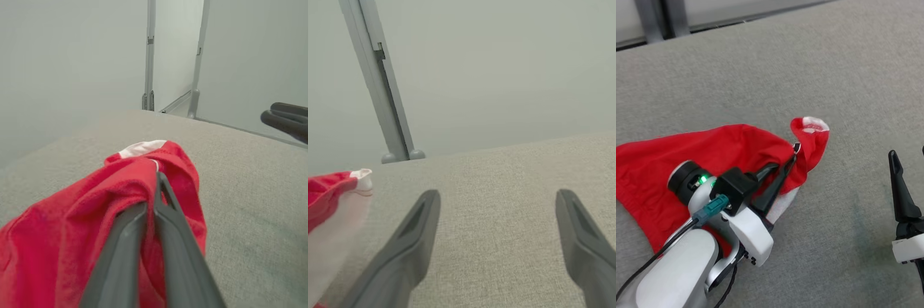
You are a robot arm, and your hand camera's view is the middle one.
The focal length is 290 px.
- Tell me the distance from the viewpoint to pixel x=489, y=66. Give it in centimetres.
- 67.8 cm.
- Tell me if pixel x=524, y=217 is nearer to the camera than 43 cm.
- Yes.
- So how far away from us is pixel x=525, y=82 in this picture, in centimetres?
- 69.4 cm.
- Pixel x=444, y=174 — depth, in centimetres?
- 36.6 cm.
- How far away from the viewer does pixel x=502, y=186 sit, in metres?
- 0.318 m.
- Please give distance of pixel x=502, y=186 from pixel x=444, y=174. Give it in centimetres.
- 8.4 cm.
